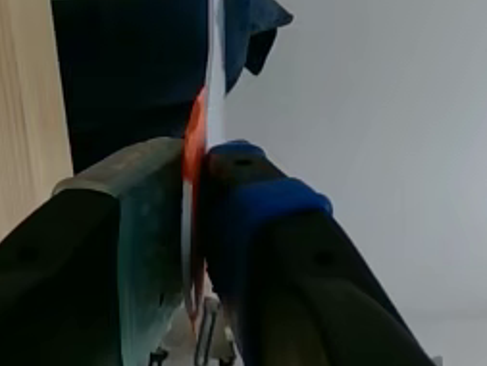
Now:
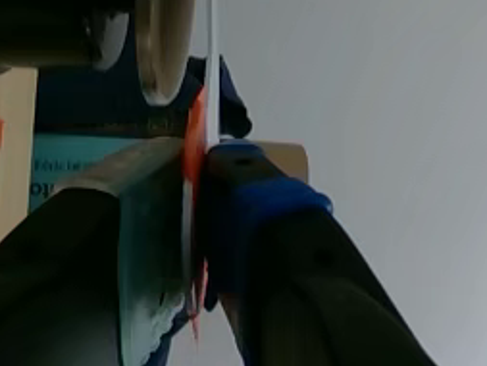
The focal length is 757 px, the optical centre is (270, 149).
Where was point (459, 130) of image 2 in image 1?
out of view
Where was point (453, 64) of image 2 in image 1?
out of view
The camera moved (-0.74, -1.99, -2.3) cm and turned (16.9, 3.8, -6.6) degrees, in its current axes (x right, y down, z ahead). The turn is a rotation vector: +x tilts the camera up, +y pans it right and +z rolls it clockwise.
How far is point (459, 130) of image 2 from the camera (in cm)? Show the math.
Same point in image 1: out of view, so can't triangulate
Depth by eye ≈ 111.7 cm
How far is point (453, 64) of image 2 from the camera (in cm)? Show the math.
Same point in image 1: out of view, so can't triangulate
Depth by eye ≈ 104.9 cm
